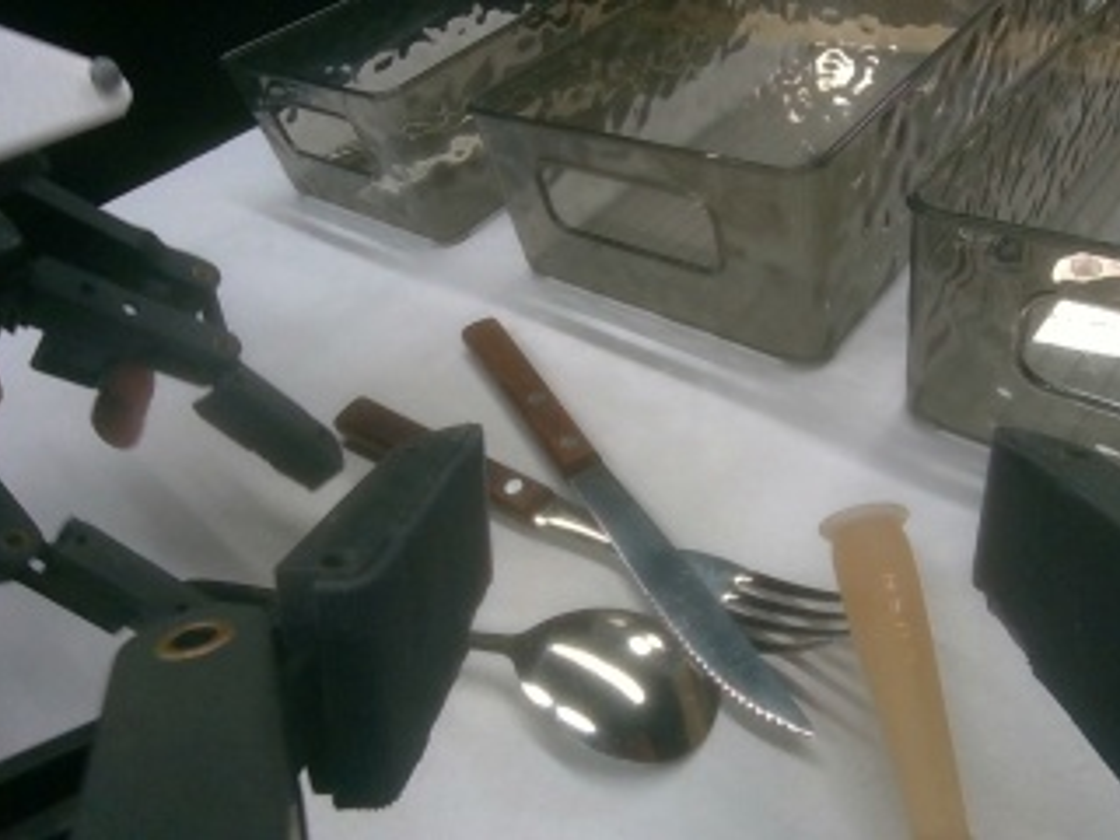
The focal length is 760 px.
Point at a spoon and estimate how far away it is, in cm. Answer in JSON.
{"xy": [610, 677], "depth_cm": 19.1}
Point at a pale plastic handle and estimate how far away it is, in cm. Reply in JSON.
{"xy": [880, 582], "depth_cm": 16.6}
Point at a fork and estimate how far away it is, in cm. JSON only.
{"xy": [792, 614], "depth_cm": 19.9}
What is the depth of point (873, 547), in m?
0.171
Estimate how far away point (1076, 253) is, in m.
0.169
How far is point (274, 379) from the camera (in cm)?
31.9
